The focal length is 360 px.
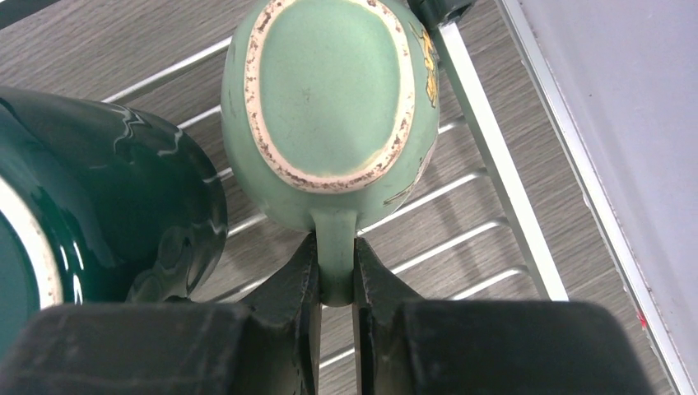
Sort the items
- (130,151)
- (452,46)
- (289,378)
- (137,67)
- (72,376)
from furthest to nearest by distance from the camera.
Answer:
1. (137,67)
2. (452,46)
3. (130,151)
4. (289,378)
5. (72,376)

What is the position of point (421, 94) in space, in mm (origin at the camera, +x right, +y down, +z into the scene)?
(21, -30, 100)

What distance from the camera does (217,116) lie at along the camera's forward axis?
188mm

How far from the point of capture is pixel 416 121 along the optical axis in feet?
0.33

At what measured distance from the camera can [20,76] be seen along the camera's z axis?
0.18 meters

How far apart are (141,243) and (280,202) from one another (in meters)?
0.04

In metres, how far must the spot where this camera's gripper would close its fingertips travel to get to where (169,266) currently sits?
0.07

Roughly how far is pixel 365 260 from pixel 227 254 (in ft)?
0.36

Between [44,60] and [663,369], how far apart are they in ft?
1.32

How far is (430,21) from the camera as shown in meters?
0.11

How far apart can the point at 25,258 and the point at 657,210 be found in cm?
29.0

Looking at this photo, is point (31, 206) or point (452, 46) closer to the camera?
point (31, 206)

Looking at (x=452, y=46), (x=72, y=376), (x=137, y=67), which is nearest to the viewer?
(x=72, y=376)

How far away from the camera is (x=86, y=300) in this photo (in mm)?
72

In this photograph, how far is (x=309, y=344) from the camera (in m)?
0.08

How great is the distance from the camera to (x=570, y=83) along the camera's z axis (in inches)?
8.75

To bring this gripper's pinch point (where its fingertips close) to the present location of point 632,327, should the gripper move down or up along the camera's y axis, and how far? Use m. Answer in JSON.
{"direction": "down", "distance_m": 0.058}

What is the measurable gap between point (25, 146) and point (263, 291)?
57 mm

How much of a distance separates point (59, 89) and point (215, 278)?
0.420 feet

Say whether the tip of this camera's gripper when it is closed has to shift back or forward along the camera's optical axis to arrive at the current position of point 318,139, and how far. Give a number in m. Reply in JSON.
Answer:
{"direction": "back", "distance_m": 0.055}

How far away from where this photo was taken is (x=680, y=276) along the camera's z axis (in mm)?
222

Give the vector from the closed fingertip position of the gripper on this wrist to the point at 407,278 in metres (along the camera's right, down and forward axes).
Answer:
(0.039, 0.026, 0.054)

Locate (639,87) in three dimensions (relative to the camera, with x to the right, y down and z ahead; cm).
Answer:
(15.8, -6.1, 18.8)

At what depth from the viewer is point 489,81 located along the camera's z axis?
19.2cm

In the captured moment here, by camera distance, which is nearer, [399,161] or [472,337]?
[472,337]

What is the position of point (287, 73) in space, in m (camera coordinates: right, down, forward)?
(-0.015, -0.033, 0.091)
